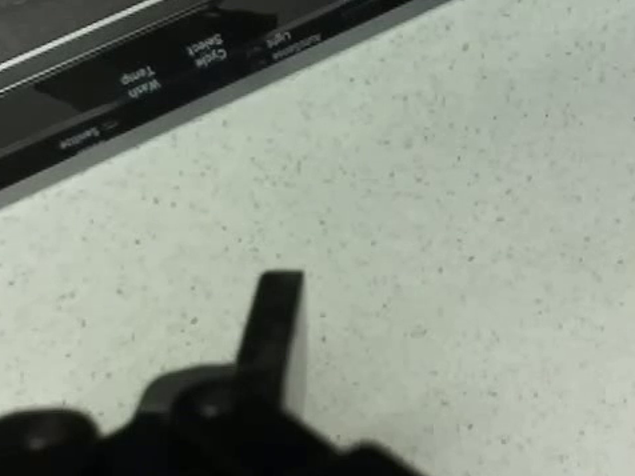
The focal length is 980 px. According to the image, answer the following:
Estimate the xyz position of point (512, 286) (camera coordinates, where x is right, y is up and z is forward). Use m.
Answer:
(0.081, -0.020, 0.403)

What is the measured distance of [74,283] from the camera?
36.0 centimetres

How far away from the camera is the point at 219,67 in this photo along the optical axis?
0.412 metres

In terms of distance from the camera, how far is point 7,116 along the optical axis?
404 millimetres

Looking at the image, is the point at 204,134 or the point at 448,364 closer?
the point at 204,134

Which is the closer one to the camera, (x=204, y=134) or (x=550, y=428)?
(x=204, y=134)

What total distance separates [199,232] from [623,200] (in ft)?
0.577

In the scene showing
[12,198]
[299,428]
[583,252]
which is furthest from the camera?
[583,252]

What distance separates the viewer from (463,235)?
390 millimetres

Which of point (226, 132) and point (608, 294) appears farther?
point (608, 294)

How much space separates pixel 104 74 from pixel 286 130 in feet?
0.308

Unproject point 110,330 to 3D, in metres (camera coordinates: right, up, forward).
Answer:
(-0.076, -0.034, 0.369)

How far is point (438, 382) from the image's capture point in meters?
0.410

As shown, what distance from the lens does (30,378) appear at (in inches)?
14.48

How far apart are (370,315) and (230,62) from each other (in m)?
0.122

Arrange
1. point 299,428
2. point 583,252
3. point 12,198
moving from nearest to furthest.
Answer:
point 299,428 < point 12,198 < point 583,252

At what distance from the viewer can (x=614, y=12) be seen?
0.373 meters

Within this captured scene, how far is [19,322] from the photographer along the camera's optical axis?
360mm

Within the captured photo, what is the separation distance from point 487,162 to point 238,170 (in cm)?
9.8

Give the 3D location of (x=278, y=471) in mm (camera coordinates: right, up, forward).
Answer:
(-4, -23, 100)

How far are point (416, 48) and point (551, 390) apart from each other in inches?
6.50

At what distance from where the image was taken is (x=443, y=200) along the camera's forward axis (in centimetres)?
38.3

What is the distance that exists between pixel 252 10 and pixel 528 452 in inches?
8.96
